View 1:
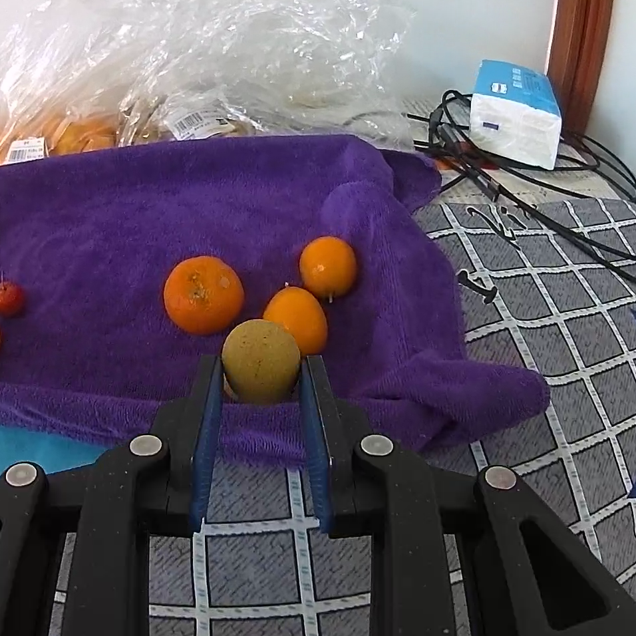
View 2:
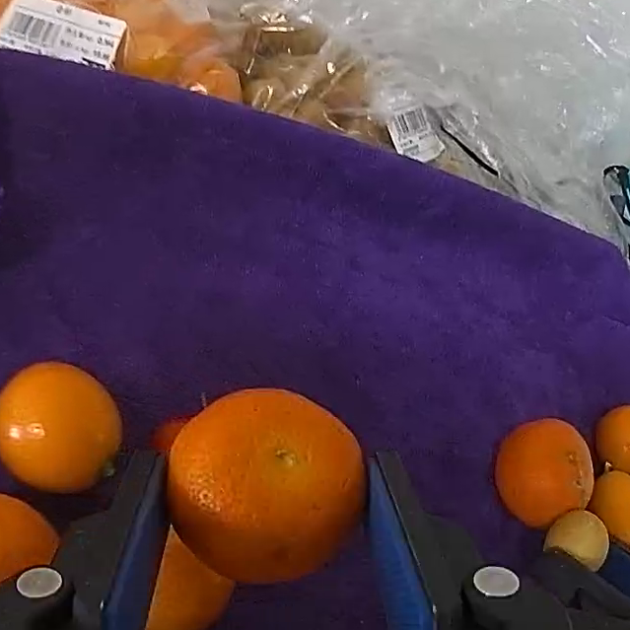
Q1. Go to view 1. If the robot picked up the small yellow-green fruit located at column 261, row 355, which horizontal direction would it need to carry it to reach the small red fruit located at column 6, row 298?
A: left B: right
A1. A

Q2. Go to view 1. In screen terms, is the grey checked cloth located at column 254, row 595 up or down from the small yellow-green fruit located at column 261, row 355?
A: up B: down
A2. B

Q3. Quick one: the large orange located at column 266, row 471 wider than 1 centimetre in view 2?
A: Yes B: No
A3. A

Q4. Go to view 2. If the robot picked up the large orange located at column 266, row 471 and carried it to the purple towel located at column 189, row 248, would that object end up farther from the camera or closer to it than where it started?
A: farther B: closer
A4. A

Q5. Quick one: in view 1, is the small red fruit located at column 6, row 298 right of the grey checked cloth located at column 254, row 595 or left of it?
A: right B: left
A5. B

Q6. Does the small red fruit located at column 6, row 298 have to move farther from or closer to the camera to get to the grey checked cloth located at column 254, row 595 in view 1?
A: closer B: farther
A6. A

